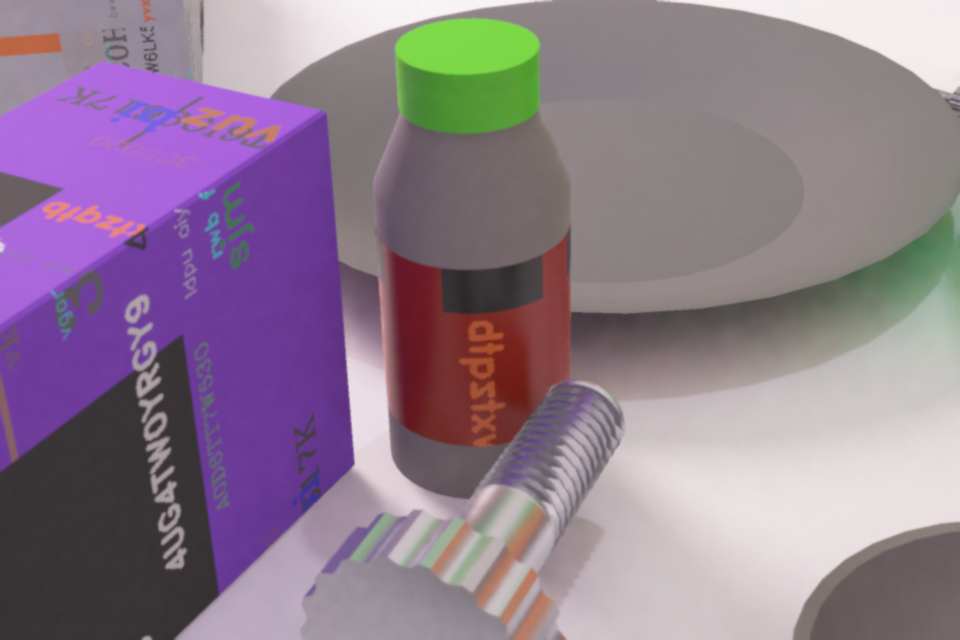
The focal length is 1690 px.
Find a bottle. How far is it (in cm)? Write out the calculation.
Location: (469, 251)
Endpoints: (377, 261), (570, 256)
Apparent size = √((570 - 377)² + (261 - 256)²) = 193 px
True size ≈ 4.2 cm
Distance from the camera = focal length × true size / apparent size = 1690 × 4.2 / 193 = 36.8 cm
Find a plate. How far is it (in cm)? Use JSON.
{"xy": [684, 148], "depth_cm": 53.0}
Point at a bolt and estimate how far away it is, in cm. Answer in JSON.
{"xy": [462, 566], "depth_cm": 29.8}
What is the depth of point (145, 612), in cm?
33.7
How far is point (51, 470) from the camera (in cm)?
30.1
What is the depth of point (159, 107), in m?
0.354
